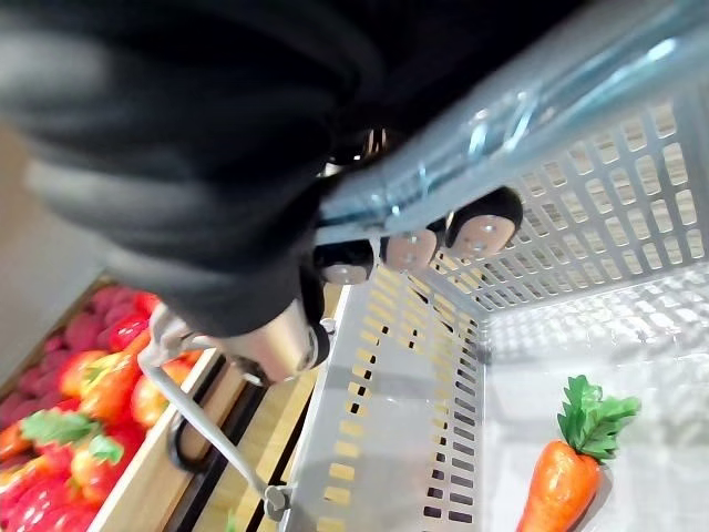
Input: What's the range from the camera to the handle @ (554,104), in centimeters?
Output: 4.9
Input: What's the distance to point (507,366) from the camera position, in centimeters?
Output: 32.4
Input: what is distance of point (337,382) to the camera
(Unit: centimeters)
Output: 22.8
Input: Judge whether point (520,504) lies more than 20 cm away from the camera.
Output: Yep.
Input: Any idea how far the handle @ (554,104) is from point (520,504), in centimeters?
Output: 31.2
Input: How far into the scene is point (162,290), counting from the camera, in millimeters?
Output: 63
